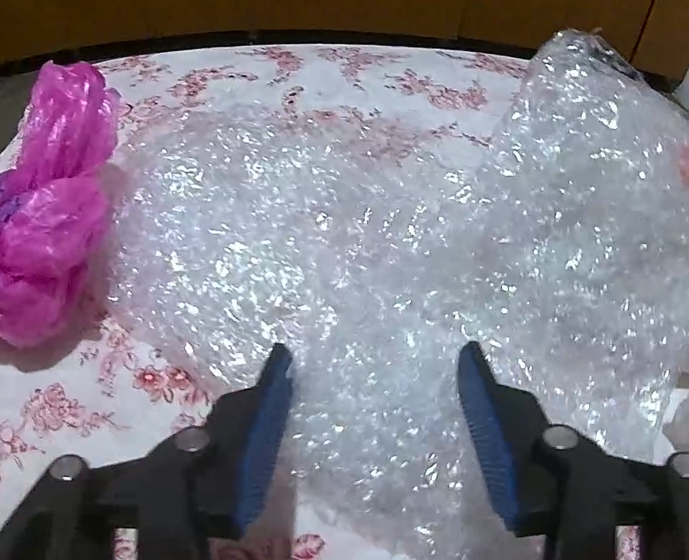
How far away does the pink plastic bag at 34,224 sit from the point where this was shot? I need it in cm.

12.8 cm.

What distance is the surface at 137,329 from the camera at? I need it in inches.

6.1 in.

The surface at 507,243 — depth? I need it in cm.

13.4 cm.

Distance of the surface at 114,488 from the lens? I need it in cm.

6.9 cm.

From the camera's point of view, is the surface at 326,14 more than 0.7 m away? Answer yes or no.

Yes.

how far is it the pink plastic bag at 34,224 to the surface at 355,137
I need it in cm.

16.8 cm.

